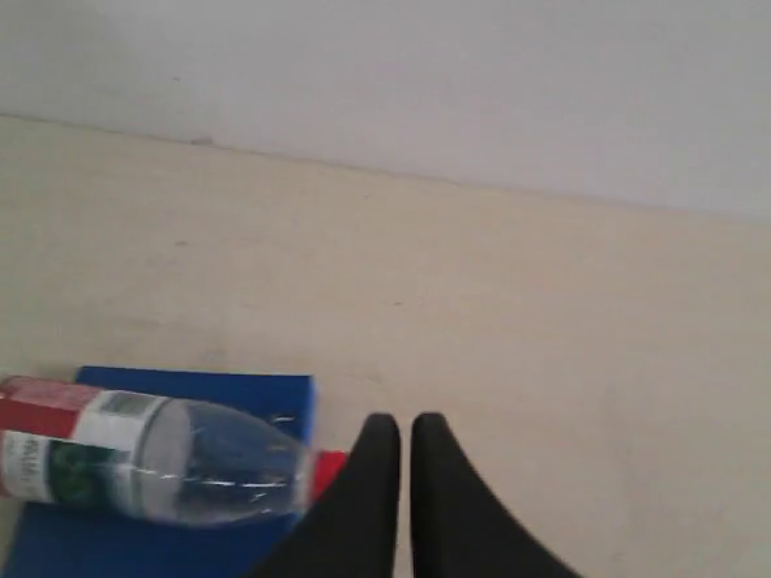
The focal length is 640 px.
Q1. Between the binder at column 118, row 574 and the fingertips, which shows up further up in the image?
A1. the fingertips

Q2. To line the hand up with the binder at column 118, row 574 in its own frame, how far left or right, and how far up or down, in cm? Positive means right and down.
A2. [-15.1, 18.3]

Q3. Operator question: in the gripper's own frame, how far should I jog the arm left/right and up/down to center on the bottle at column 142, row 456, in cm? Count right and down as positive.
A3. [-13.0, 11.4]

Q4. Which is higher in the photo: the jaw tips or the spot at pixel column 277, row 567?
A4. the jaw tips

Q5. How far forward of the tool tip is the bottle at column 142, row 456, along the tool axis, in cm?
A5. 16.7

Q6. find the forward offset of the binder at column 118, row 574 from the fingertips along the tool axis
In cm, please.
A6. 16.2

